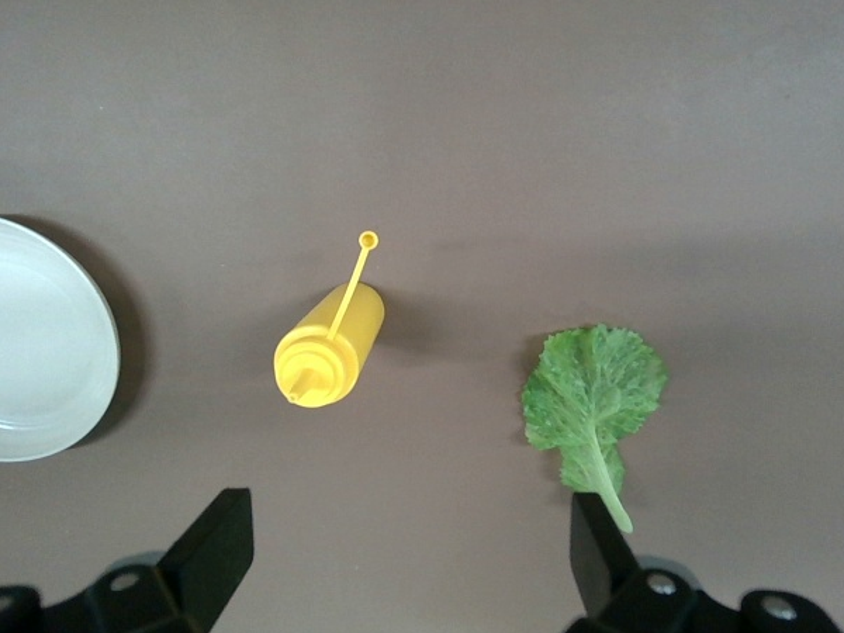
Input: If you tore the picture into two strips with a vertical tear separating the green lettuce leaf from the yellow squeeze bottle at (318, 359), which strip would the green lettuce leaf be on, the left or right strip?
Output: Right
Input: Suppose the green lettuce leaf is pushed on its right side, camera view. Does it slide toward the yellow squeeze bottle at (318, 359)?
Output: Yes
